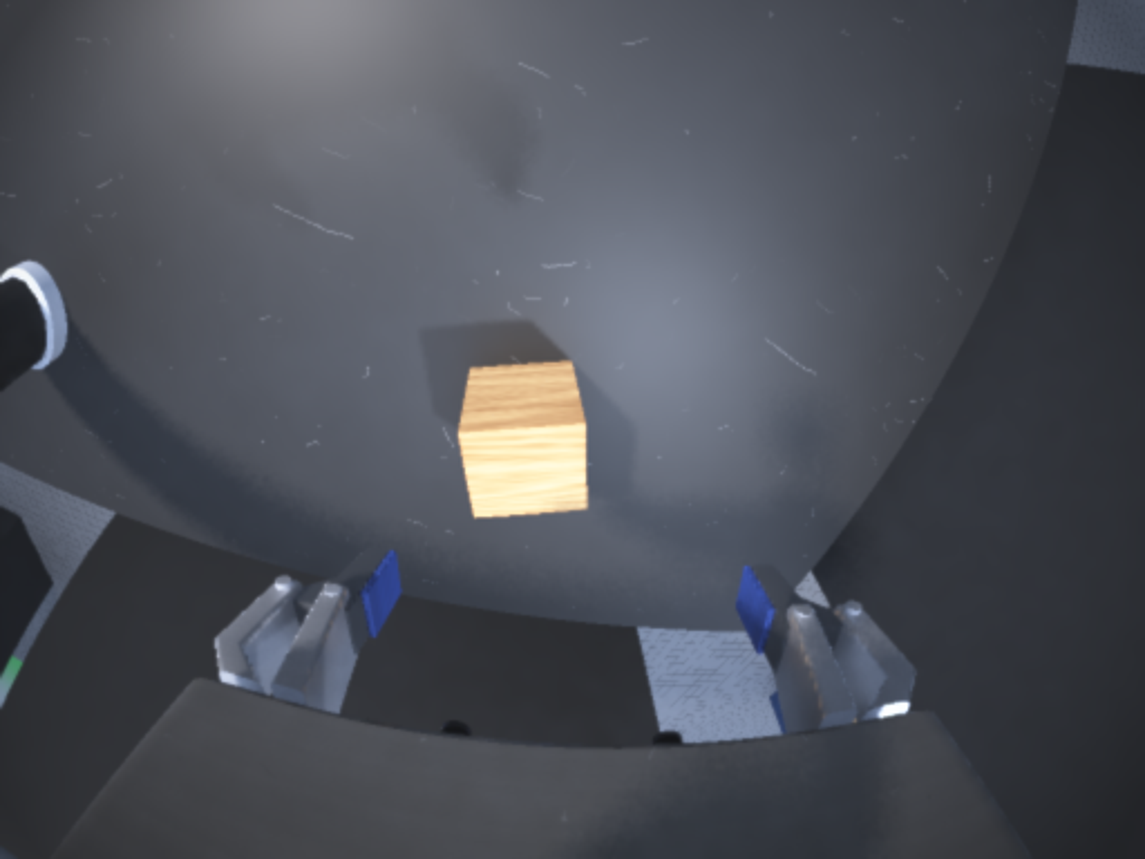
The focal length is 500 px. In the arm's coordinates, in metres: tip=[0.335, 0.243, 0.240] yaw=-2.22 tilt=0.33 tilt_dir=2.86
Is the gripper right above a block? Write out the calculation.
Block: at (524, 439)
Spot straight below the gripper: (540, 331)
Offset right in the picture ≈ -0.011 m
Offset up in the picture ≈ -0.028 m
Picture right, in the arm's axes = (cos(yaw), sin(yaw)) = (cos(-2.22), sin(-2.22)) = (-0.605, -0.797)
Picture up, in the arm's axes = (-sin(yaw), cos(yaw)) = (0.797, -0.605)
Move = offset right × picture right + offset up × picture up = -0.011 × (-0.605, -0.797) + (-0.028) × (0.797, -0.605) = (-0.016, 0.026) m
Target = tip + move = (0.335, 0.243) + (-0.016, 0.026) = (0.319, 0.269) m
Length of the move = √((-0.016)² + 0.026²) = 0.031 m
Lined up (within 0.02 m)? 0.031 ≥ 0.02, so no
